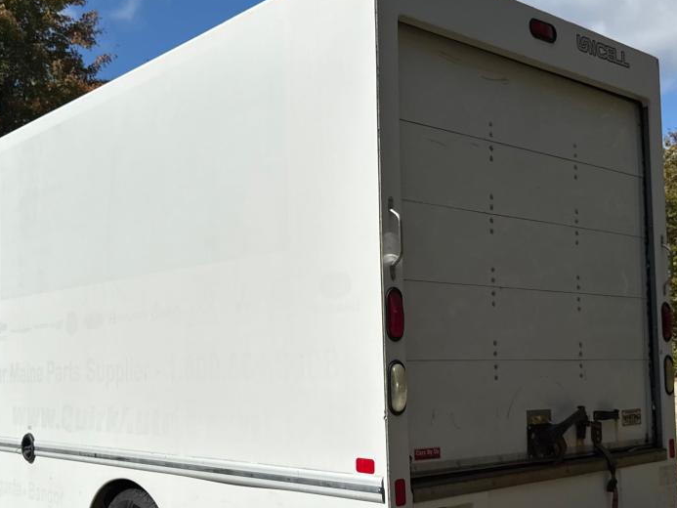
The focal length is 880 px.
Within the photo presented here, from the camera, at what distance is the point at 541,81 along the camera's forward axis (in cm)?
450

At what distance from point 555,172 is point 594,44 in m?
0.73

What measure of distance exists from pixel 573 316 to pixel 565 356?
220 mm

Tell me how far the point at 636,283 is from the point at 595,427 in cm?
92

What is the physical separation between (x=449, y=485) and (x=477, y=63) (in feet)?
6.27

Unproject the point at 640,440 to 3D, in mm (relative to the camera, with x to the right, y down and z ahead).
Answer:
(1610, 997, 4764)

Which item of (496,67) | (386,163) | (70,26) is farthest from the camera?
(70,26)

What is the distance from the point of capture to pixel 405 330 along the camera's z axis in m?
3.58

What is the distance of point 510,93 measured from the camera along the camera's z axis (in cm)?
432

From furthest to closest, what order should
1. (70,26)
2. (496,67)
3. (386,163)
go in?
(70,26)
(496,67)
(386,163)

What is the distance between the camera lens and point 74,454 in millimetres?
4981

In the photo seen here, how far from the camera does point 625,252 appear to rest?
4.87 m

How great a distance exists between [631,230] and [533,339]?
109cm

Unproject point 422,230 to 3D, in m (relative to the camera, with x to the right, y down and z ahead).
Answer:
(0.36, -0.10, 3.80)

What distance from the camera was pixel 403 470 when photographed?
132 inches

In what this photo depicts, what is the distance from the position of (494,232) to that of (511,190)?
0.26 metres

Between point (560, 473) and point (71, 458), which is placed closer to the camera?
point (560, 473)

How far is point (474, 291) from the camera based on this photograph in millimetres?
3985

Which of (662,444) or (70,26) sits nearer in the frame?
(662,444)

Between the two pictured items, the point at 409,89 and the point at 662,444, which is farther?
the point at 662,444

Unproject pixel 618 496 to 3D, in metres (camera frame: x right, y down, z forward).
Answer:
(1.41, 1.22, 4.47)

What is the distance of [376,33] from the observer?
3571 mm

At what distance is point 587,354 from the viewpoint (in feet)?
14.9
